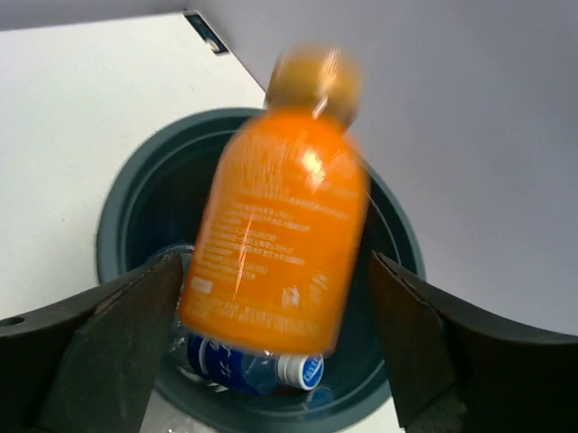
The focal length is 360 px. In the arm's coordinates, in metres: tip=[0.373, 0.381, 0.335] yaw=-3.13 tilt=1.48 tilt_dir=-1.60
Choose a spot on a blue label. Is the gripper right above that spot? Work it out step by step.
Blue label: pixel (313, 364)
Spot straight below the gripper: (274, 261)
Offset right in the image ≈ 0.074 m
Offset up in the image ≈ -0.017 m
Image right, in the arm's axes = (cos(yaw), sin(yaw)) = (cos(-3.13), sin(-3.13)) = (-1.000, -0.012)
Image up, in the arm's axes = (-sin(yaw), cos(yaw)) = (0.012, -1.000)
Move = offset right × image right + offset up × image up = 0.074 × (-1.000, -0.012) + (-0.017) × (0.012, -1.000) = (-0.074, 0.016) m
Goal = tip + move = (0.373, 0.381) + (-0.074, 0.016) = (0.299, 0.397) m
Length of the move = √((-0.074)² + 0.016²) = 0.076 m
Lined up (within 0.02 m)? 0.076 ≥ 0.02, so no
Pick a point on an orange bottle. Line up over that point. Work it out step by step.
Orange bottle: pixel (269, 275)
Spot straight below the gripper: (274, 261)
Offset right in the image ≈ -0.009 m
Offset up in the image ≈ -0.017 m
Image right, in the arm's axes = (cos(yaw), sin(yaw)) = (cos(-3.13), sin(-3.13)) = (-1.000, -0.012)
Image up, in the arm's axes = (-sin(yaw), cos(yaw)) = (0.012, -1.000)
Move = offset right × image right + offset up × image up = -0.009 × (-1.000, -0.012) + (-0.017) × (0.012, -1.000) = (0.009, 0.017) m
Goal = tip + move = (0.373, 0.381) + (0.009, 0.017) = (0.382, 0.398) m
Length of the move = √(0.009² + 0.017²) = 0.019 m
Lined up to begin with (within 0.02 m)? 0.019 < 0.02, so yes
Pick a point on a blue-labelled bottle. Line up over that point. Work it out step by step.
Blue-labelled bottle: pixel (272, 374)
Spot straight below the gripper: (274, 261)
Offset right in the image ≈ 0.048 m
Offset up in the image ≈ -0.024 m
Image right, in the arm's axes = (cos(yaw), sin(yaw)) = (cos(-3.13), sin(-3.13)) = (-1.000, -0.012)
Image up, in the arm's axes = (-sin(yaw), cos(yaw)) = (0.012, -1.000)
Move = offset right × image right + offset up × image up = 0.048 × (-1.000, -0.012) + (-0.024) × (0.012, -1.000) = (-0.048, 0.023) m
Goal = tip + move = (0.373, 0.381) + (-0.048, 0.023) = (0.325, 0.404) m
Length of the move = √((-0.048)² + 0.023²) = 0.053 m
Lined up to begin with (within 0.02 m)? 0.053 ≥ 0.02, so no
